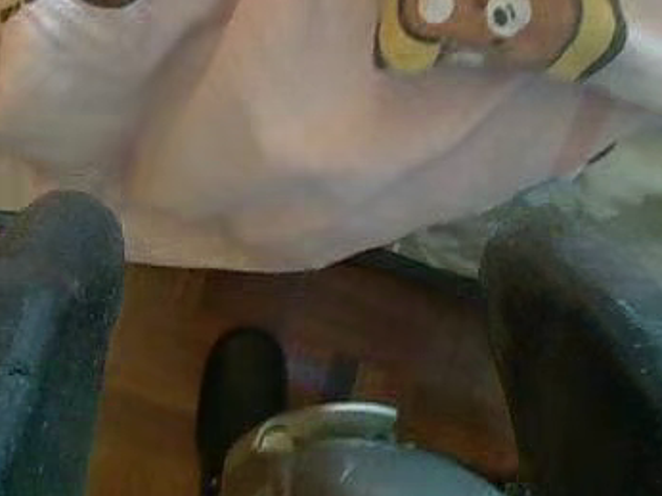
Of the surface at 387,73 and the surface at 113,477, which lies nearer to the camera? Answer in a sentence.
Between the surface at 387,73 and the surface at 113,477, the one that comes first in depth is the surface at 387,73.
whether the surface at 39,119 is farther from the viewer than the surface at 328,341
Yes or no?
no
Camera-to-surface at 123,10 range (centimetres)? Answer in a sentence.
From the viewpoint of this photo, the surface at 123,10 is 22.0 centimeters away.
From the camera's point of view, which is nearer: the surface at 506,16 or the surface at 224,408? Answer in a sentence.
In the comparison between the surface at 506,16 and the surface at 224,408, the closer to the camera is the surface at 506,16.
In the actual world, the surface at 506,16 is how far from the surface at 123,10 (centimetres)? Answer in a sentence.
In the real scene, the surface at 506,16 and the surface at 123,10 are separated by 10.9 centimeters, point to point.
